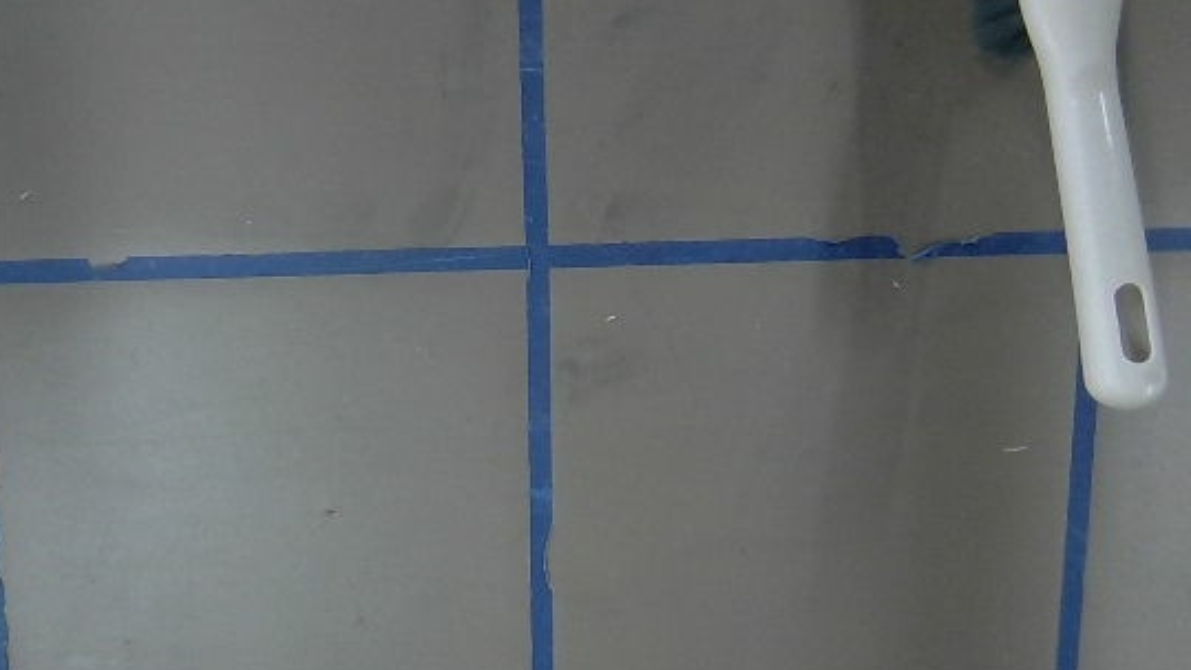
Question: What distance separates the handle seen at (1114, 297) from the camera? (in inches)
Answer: 14.2 inches

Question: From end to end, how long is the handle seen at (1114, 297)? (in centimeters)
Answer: 12.4 centimeters

